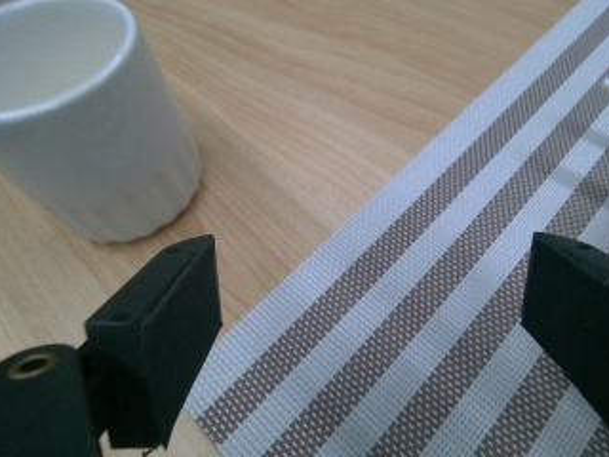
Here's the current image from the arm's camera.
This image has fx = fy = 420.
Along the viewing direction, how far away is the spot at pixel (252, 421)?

5.1 inches

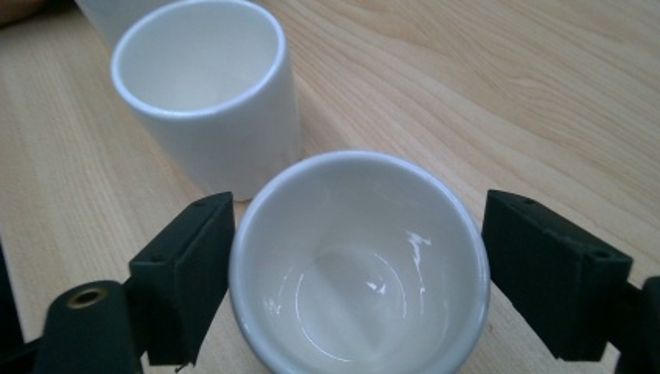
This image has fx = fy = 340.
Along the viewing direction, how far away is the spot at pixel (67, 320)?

2.1 inches

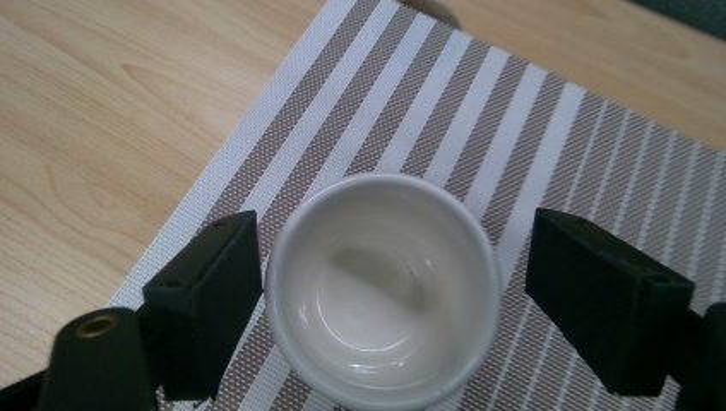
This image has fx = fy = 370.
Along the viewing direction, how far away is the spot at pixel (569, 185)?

7.3 inches

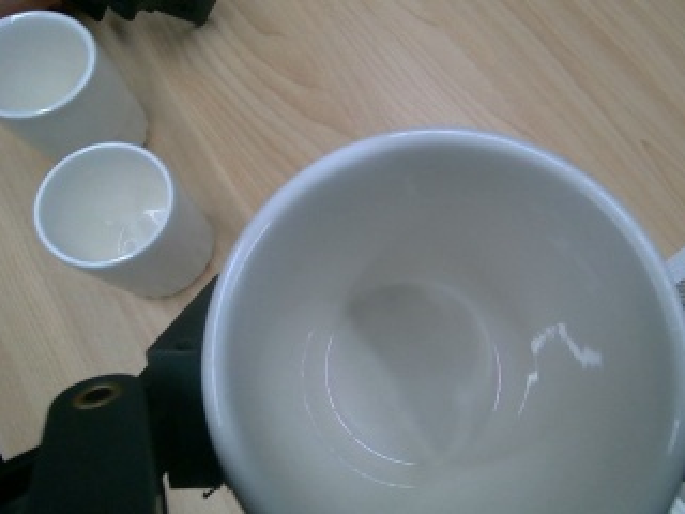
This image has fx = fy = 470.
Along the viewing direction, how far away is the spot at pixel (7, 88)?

10.1 inches

